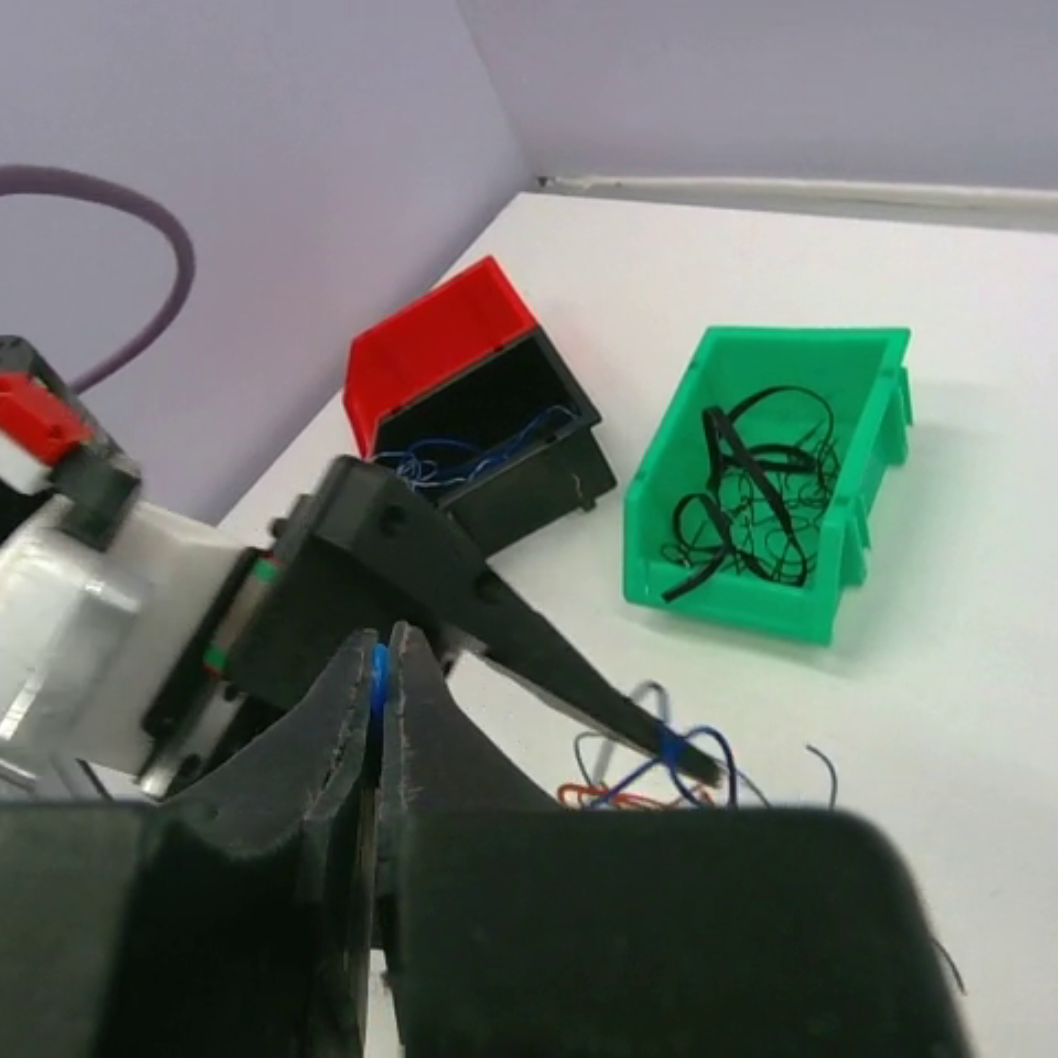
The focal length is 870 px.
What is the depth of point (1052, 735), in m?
0.400
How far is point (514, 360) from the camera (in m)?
0.629
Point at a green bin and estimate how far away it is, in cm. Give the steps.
Position in the image: (812, 375)
Opposite edges: (731, 625), (799, 329)
Span in the image = √((799 - 731)² + (625 - 329)²) = 304 px
Physical span ≈ 18.2 cm
Depth = focal length × physical span / span in the image = 870 × 18.2 / 304 = 52.1 cm
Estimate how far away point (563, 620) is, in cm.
56.9
